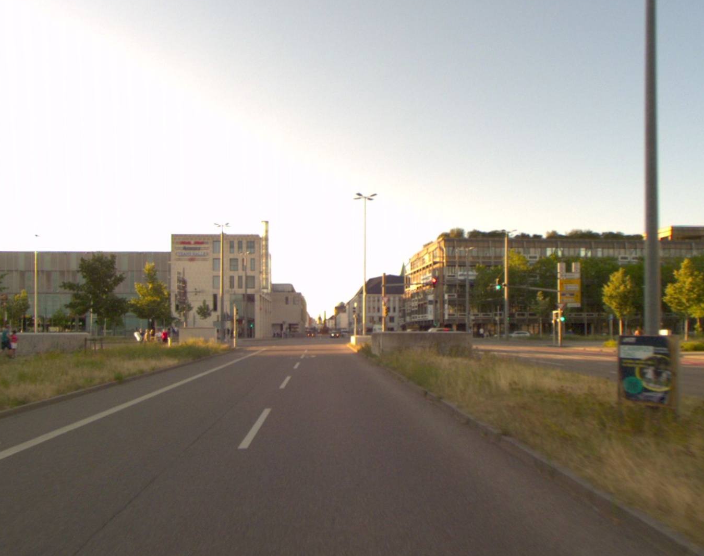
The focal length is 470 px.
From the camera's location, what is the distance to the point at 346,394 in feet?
36.7

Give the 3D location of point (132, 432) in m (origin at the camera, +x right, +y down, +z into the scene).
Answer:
(-3.71, 2.58, 7.44)

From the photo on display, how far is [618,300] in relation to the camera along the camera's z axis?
4231 cm

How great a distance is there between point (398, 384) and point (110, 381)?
8.32 meters

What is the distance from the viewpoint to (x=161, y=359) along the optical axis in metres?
20.3

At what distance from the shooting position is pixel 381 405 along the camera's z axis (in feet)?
31.5

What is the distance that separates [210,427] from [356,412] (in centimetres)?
278

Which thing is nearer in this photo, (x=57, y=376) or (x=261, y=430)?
(x=261, y=430)

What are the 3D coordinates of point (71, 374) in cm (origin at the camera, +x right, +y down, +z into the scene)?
(-812, 276, 1276)

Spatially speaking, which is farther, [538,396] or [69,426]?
[538,396]

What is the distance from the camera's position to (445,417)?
826cm

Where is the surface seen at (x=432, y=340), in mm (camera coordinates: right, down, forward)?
(3177, 2605, 19547)

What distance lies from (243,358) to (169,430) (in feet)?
60.1

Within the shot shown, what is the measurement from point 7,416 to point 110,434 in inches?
113

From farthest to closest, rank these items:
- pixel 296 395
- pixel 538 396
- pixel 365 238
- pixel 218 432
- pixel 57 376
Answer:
pixel 365 238 > pixel 57 376 > pixel 296 395 > pixel 538 396 > pixel 218 432

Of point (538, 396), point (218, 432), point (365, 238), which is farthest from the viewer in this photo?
point (365, 238)

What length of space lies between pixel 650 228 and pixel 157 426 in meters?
7.93

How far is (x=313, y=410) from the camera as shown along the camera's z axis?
30.1ft

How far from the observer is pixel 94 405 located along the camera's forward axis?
399 inches

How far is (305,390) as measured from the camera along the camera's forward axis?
39.6 ft

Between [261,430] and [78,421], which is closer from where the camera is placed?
[261,430]

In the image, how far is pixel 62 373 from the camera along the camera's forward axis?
12602 millimetres

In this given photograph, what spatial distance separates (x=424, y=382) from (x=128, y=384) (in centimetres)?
902
